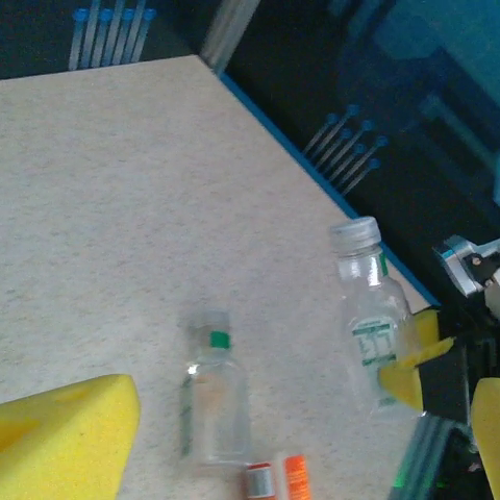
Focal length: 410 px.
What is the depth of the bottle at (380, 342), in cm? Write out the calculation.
Real size ≈ 15.3 cm
Endpoints: (362, 218), (391, 414)
Size in pixels = sqrt((391 - 362)^2 + (414 - 218)^2) = 198 px
Depth = focal length * real size / size in pixels = 410 * 15.3 / 198 = 31.7 cm
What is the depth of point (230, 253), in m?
0.56
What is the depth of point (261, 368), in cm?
48.8
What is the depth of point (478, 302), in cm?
32.2
